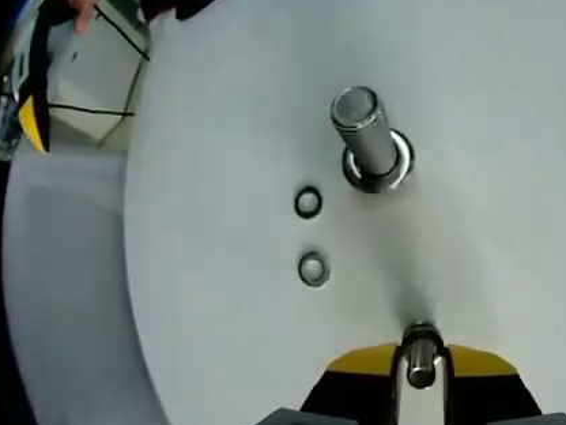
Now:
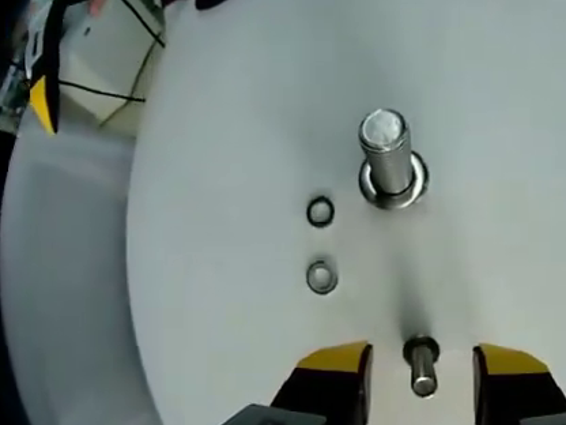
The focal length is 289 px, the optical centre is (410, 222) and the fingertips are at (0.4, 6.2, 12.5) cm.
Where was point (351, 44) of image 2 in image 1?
[326, 35]
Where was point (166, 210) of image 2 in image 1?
[157, 219]
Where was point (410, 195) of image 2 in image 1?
[396, 175]
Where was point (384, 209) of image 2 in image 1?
[371, 192]
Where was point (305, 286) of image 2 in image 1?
[298, 280]
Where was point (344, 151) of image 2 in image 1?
[327, 138]
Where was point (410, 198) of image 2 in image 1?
[397, 178]
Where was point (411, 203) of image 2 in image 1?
[399, 183]
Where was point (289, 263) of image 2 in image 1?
[281, 258]
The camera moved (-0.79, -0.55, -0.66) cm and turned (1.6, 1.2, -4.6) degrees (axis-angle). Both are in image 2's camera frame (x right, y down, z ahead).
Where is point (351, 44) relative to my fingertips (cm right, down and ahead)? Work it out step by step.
Same point in image 1: (326, 35)
Lens distortion: too large to triangulate
Depth by eye ≈ 18.8 cm
Right of the camera ≈ -4.5 cm
Down from the camera ≈ -13.7 cm
From the fingertips = (right, down, depth) − fingertips = (-4.5, -13.7, 18.8) − (0.4, 6.2, 12.5) = (-4.9, -19.9, 6.3) cm
Between the fingers? no
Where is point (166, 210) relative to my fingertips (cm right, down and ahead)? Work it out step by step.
Same point in image 1: (157, 219)
Lens distortion: too large to triangulate
Depth by eye ≈ 16.7 cm
Right of the camera ≈ -19.1 cm
Down from the camera ≈ -1.0 cm
From the fingertips = (right, down, depth) − fingertips = (-19.1, -1.0, 16.7) − (0.4, 6.2, 12.5) = (-19.5, -7.2, 4.2) cm
Between the fingers? no
